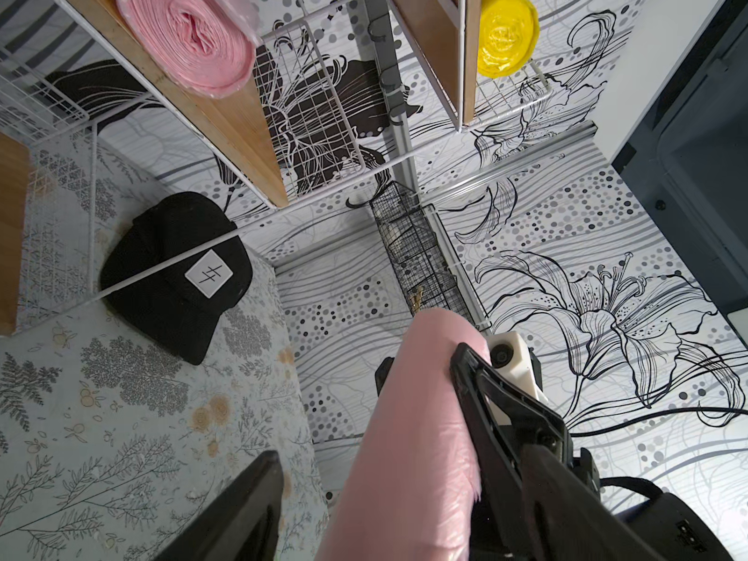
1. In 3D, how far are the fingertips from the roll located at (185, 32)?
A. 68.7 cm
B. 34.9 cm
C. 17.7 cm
C
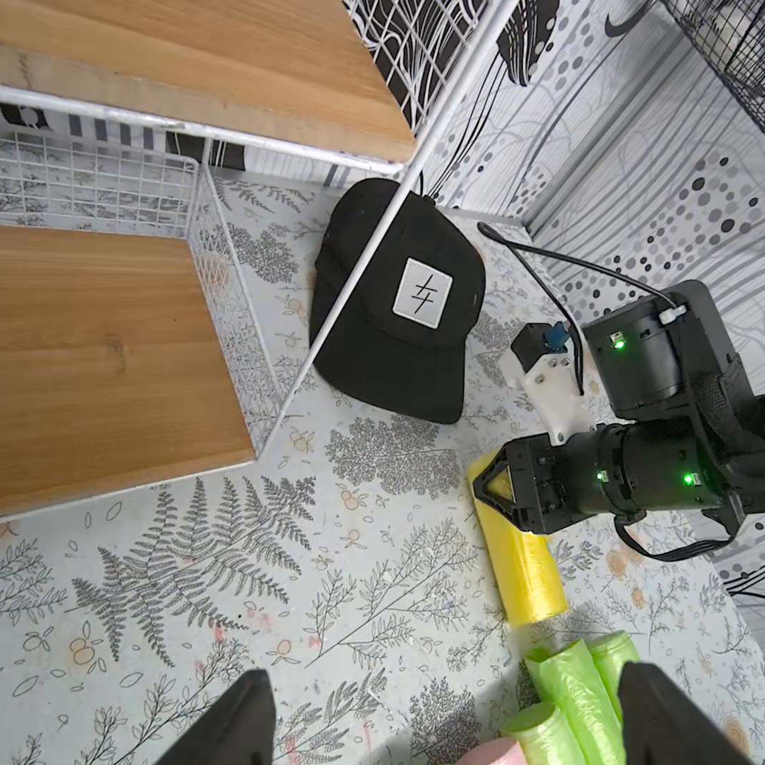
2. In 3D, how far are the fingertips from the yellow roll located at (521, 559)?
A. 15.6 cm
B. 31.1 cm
B
